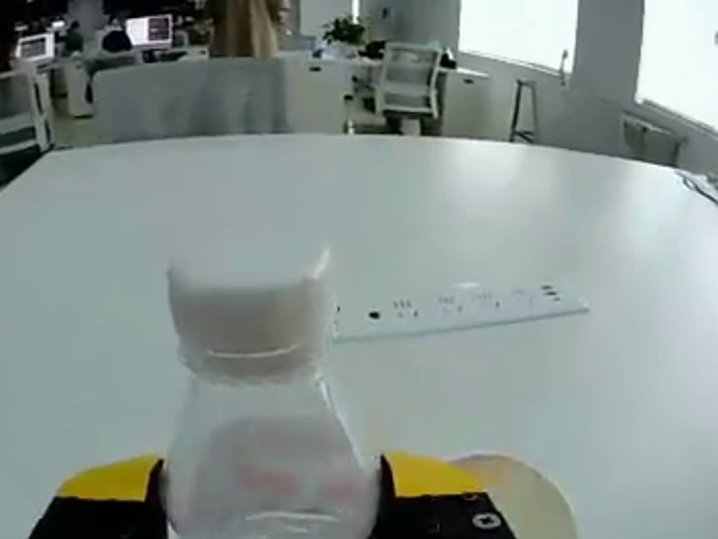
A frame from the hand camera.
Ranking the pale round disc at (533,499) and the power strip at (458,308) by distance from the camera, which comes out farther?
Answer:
The power strip is deeper.
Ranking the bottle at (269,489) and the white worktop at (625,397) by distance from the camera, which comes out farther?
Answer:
The white worktop is deeper.
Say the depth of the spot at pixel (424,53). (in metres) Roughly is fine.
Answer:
I'd estimate 2.93 m.
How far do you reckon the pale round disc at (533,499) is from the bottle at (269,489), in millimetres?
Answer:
It comes to 116 mm.
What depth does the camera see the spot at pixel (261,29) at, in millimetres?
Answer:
Maybe 2098 mm.
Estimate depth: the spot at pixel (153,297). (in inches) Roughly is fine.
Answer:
Depth: 13 in.
